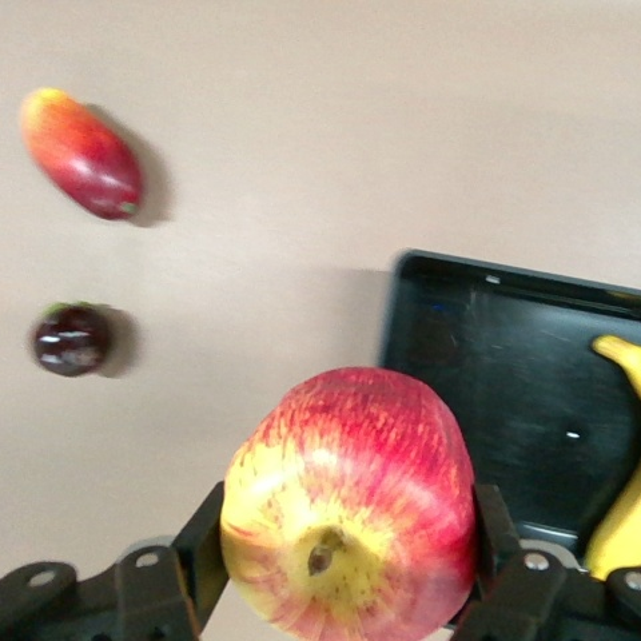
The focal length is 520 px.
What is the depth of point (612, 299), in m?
0.359
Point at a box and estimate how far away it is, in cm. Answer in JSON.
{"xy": [492, 374], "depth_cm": 42.5}
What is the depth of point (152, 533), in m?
0.467
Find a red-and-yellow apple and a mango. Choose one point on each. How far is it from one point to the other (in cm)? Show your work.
Red-and-yellow apple: at (349, 501), depth ≈ 12.2 cm
Mango: at (82, 151), depth ≈ 39.5 cm
Gap across the image ≈ 28.7 cm
Depth gap = 39.5 − 12.2 = 27.3 cm
Distance = √(gap across the image² + depth gap²) = √(28.7² + 27.3²) = 39.6 cm
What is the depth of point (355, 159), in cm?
42.9
